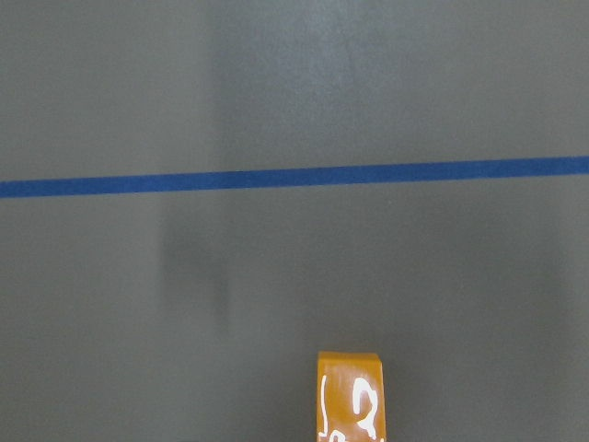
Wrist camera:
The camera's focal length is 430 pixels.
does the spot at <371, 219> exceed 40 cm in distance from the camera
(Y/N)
N.
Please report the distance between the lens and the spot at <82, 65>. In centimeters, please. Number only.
25.1
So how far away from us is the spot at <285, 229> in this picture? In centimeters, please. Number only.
23.3
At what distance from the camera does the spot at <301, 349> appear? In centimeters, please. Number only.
22.6
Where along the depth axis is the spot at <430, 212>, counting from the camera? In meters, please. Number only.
0.229
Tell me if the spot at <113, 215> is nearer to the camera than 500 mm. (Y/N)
Y.
